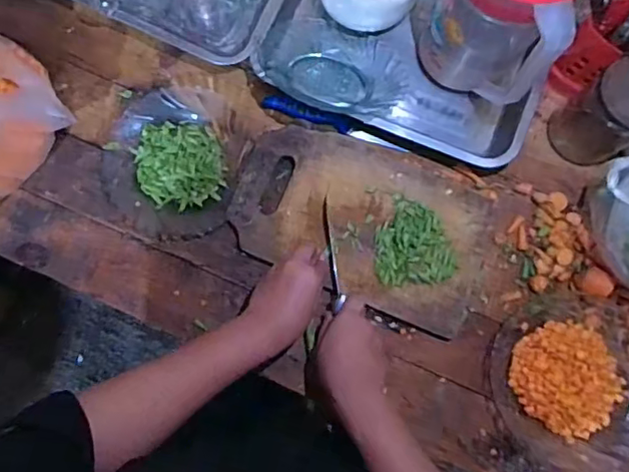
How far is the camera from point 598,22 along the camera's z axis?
0.656 meters

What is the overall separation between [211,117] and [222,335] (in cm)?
29.5

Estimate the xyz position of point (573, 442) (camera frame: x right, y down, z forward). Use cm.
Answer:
(28.6, 22.9, 66.0)

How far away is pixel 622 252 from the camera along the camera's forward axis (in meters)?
0.621

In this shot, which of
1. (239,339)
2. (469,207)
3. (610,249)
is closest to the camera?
(239,339)

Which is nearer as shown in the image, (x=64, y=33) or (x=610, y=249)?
(x=610, y=249)

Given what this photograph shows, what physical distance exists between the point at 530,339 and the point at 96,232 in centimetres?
53.1

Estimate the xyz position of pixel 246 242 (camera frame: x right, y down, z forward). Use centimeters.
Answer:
(-8.3, 0.7, 67.8)

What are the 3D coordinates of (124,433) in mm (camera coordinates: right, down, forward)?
(-159, 165, 465)

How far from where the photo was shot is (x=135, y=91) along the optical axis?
71.8 centimetres

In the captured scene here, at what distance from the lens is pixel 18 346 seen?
136.0 cm

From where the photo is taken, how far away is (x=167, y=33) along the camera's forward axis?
2.275ft

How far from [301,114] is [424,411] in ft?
1.269

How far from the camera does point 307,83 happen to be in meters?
0.703

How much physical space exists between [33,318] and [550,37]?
4.276 feet

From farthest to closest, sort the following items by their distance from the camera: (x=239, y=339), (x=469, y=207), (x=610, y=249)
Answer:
(x=469, y=207)
(x=610, y=249)
(x=239, y=339)

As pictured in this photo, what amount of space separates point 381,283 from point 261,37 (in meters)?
0.341

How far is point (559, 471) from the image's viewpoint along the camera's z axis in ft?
2.208

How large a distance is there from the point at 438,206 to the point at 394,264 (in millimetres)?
90

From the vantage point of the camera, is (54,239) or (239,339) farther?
(54,239)

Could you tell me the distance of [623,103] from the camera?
0.607 meters

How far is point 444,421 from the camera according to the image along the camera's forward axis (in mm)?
668
